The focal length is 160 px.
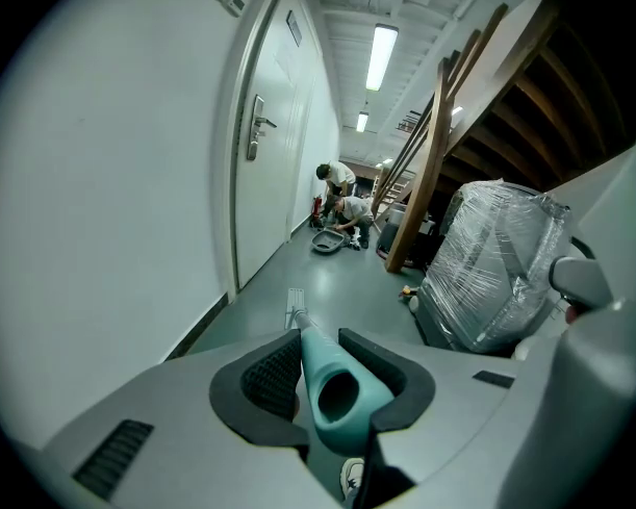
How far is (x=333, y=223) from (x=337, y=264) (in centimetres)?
148.1

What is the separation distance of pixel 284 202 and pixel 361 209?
1255mm

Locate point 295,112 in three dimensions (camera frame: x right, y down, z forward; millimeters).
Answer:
(-195, -1189, 1052)

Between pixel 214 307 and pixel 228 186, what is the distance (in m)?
0.684

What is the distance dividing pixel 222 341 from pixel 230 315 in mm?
186

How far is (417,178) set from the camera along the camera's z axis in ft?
4.323

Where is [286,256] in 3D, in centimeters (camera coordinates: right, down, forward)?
(-33.2, 2.2, 165.2)

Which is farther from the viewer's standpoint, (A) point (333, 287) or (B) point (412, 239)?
(B) point (412, 239)

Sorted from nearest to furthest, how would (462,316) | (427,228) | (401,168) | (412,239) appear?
1. (462,316)
2. (412,239)
3. (427,228)
4. (401,168)

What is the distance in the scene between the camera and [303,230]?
245.6cm

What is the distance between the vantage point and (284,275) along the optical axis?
1.352 m

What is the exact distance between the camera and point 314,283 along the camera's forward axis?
4.350ft

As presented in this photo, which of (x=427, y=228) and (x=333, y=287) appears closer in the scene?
(x=333, y=287)

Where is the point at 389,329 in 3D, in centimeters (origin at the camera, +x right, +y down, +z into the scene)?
(50.4, 52.8, 98.4)

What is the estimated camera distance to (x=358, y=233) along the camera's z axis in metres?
2.621

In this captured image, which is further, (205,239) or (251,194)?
(251,194)

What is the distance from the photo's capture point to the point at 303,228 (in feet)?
8.328

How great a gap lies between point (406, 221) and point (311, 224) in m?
1.618

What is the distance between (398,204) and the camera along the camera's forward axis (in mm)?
1752

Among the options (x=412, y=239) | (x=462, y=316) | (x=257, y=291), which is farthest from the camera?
(x=412, y=239)

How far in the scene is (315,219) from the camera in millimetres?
2799

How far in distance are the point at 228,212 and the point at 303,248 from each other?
120.0cm

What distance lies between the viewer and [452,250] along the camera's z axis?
0.824m
